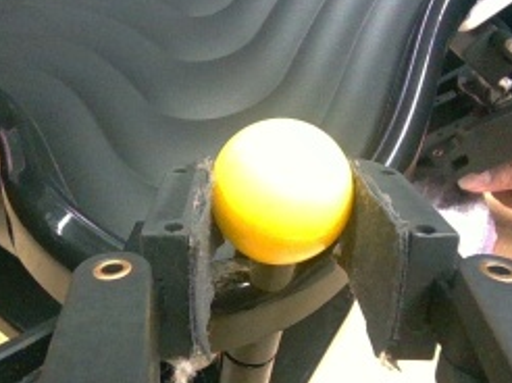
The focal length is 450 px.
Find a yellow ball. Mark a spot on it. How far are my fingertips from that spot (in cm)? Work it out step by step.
Where the fingertips would meet: pixel (276, 213), depth ≈ 11.4 cm
Yellow ball: pixel (282, 167), depth ≈ 9.2 cm
Forward = object depth − fingertip depth = 9.2 − 11.4 = -2.2 cm
Right of the fingertips ≈ -0.1 cm
Down from the fingertips ≈ -1.1 cm
Distance = √(forward² + right² + down²) = √((-2.2)² + (-0.1)² + (-1.1)²) = 2.5 cm
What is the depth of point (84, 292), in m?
0.066
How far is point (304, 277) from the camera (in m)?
0.105
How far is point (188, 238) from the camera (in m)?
0.072
